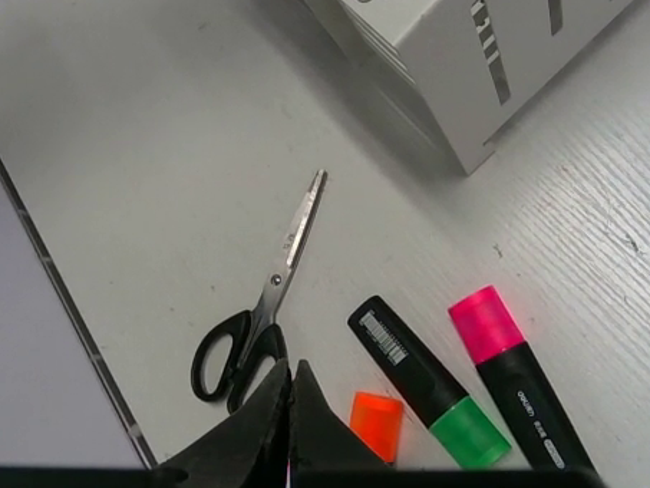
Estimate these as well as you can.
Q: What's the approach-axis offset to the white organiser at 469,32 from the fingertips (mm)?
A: 127
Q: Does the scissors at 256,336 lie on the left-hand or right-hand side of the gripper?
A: left
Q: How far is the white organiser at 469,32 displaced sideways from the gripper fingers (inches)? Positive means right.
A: 2.4
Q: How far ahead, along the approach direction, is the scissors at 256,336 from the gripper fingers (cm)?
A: 12.2
